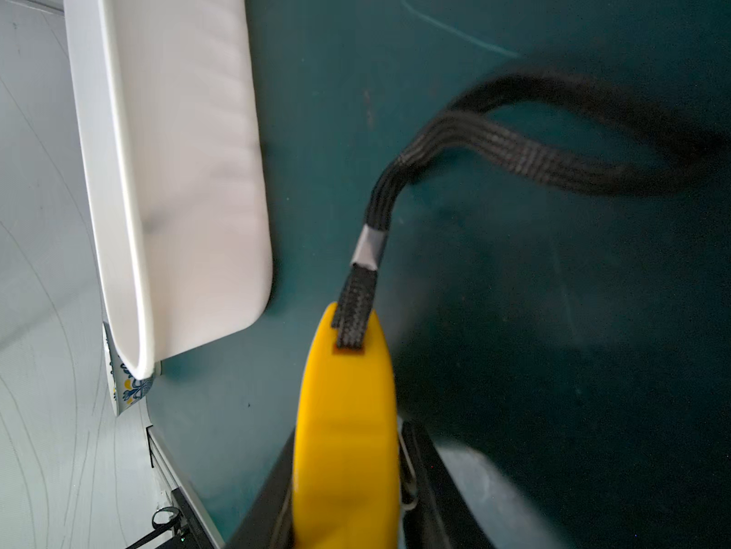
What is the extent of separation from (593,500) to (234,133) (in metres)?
0.175

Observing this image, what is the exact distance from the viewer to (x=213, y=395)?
0.271m

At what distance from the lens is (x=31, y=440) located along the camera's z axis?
1.529ft

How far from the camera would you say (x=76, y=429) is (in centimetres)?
50.1

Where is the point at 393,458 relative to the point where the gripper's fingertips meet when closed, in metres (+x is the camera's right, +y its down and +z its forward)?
(0.010, -0.012, -0.030)

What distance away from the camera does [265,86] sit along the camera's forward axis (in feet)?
0.532

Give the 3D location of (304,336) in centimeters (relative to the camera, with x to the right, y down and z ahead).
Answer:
(-3.2, 3.0, 16.0)

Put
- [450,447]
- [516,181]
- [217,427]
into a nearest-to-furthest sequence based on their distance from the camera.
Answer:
[516,181]
[450,447]
[217,427]

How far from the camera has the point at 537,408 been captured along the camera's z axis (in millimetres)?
86

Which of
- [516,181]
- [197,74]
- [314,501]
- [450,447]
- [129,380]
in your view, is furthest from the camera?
[129,380]

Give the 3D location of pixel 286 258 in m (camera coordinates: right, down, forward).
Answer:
(-0.043, -0.009, 0.165)

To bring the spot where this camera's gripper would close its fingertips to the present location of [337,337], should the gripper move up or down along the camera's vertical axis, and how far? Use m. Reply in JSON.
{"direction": "up", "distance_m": 0.033}

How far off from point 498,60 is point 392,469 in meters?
0.098

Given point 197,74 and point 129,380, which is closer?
point 197,74

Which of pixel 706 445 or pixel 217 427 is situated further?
pixel 217 427

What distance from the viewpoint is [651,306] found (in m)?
0.068

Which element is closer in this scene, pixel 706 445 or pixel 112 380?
pixel 706 445

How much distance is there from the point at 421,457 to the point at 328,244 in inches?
3.47

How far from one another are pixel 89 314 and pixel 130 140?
22.66 inches

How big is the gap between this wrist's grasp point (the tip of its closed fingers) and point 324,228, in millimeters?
82

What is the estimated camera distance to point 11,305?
1.469ft

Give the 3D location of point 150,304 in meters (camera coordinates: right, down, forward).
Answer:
(-0.084, 0.011, 0.116)

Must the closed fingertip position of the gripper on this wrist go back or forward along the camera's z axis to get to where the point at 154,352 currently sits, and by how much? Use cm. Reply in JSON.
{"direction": "forward", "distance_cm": 3.0}

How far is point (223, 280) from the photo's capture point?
139 millimetres

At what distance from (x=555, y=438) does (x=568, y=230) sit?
0.165ft

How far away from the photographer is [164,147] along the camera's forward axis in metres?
0.115

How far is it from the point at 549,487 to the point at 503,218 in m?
0.068
